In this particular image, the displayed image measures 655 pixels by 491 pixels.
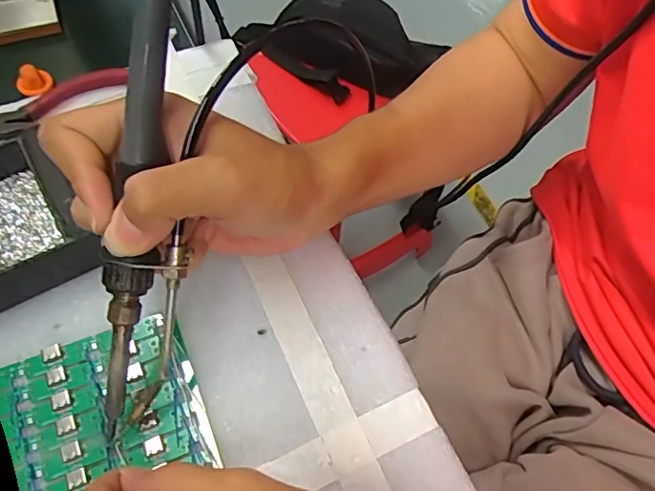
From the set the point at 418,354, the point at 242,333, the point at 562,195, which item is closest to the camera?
the point at 242,333

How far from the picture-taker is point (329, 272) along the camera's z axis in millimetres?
286

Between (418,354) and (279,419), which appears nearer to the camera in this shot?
(279,419)

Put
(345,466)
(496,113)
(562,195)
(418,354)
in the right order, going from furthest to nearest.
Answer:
(562,195)
(418,354)
(496,113)
(345,466)

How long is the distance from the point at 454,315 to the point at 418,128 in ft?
0.524

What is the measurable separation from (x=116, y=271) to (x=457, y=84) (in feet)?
0.789

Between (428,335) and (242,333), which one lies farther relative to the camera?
(428,335)

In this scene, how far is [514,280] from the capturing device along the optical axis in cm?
39.6

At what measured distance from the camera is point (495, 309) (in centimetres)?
40.7

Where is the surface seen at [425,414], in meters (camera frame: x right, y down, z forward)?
(0.046, 0.079, 0.249)

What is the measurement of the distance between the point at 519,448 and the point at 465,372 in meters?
0.073

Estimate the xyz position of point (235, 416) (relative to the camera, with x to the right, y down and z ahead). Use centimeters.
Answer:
(-4.2, 7.8, 24.3)

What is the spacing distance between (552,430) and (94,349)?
0.301 metres

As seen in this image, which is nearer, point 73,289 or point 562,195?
point 73,289

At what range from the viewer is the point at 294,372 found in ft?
0.830

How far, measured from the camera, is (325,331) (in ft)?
0.872

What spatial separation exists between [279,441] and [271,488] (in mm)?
55

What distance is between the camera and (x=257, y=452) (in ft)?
0.775

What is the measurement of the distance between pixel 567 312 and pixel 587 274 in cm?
3.3

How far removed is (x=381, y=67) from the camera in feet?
2.325

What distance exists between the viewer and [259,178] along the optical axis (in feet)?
0.700

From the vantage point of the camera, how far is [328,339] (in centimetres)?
26.4

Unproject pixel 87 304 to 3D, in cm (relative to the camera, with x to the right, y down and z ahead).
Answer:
(-11.9, 2.9, 26.4)
